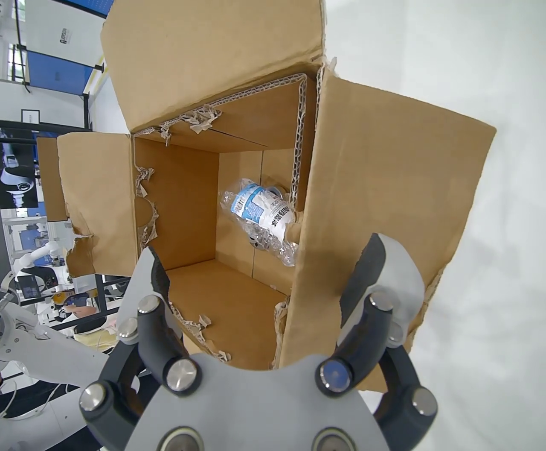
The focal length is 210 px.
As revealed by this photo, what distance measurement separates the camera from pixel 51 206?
0.687m

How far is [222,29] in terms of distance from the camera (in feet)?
0.436

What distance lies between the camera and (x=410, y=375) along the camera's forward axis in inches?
2.74

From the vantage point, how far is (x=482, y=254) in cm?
17.8

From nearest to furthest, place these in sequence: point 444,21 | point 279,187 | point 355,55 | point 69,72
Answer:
point 444,21 → point 355,55 → point 279,187 → point 69,72

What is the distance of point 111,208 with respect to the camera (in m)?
0.335

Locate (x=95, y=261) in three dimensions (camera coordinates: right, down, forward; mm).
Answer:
(-295, 59, 348)

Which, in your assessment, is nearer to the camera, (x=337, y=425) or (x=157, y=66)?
(x=337, y=425)

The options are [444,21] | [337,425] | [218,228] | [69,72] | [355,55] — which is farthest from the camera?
[69,72]

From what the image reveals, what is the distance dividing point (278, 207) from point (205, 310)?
0.561 feet

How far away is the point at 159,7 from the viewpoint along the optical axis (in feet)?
0.525

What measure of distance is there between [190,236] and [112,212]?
13.3cm

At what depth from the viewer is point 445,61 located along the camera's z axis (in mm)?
173

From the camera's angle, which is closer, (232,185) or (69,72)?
(232,185)

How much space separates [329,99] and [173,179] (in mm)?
333

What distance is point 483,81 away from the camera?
158 mm

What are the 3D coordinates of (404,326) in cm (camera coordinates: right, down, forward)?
(5.0, 3.6, 7.4)

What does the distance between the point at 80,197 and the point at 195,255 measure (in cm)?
21.4

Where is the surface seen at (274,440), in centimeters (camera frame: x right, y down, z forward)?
(0.2, 5.2, 4.9)

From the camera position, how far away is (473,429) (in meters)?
0.192

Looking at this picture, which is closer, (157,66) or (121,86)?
(157,66)

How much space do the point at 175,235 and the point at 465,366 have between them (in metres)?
0.438

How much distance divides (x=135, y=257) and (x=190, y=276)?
0.094 m
